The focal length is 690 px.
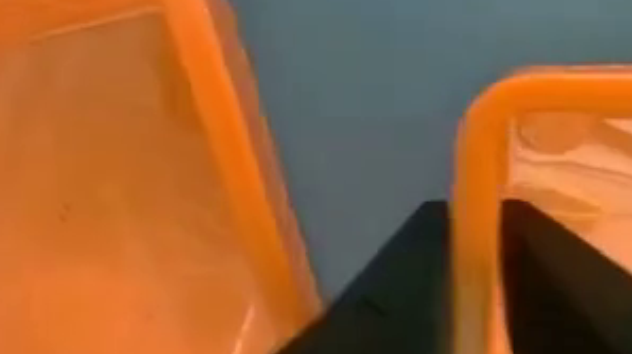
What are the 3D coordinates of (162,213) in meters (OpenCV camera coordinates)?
(-0.030, 0.007, 0.148)

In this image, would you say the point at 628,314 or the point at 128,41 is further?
the point at 128,41

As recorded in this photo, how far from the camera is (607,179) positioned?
13.2cm

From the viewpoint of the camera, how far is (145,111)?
0.14 metres

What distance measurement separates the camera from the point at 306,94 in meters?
0.14

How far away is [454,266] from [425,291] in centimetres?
1.6

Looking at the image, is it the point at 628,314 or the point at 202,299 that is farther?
the point at 202,299

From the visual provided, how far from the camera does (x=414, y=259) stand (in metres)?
0.08

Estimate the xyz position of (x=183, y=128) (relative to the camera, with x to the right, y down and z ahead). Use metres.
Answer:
(-0.025, -0.010, 0.140)

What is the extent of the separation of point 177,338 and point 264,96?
0.186 ft

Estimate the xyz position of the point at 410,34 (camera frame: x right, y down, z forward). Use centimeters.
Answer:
(1.9, -2.8, 13.4)

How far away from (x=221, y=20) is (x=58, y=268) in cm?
6.4

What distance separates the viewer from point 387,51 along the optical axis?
0.447 feet

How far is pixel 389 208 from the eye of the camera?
149mm

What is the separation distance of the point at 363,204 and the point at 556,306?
79 mm

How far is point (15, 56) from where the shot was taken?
0.14 meters

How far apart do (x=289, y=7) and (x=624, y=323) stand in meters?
0.09

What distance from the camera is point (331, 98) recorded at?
0.467ft

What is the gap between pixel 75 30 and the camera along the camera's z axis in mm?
134

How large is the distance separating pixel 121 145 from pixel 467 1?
2.92 inches
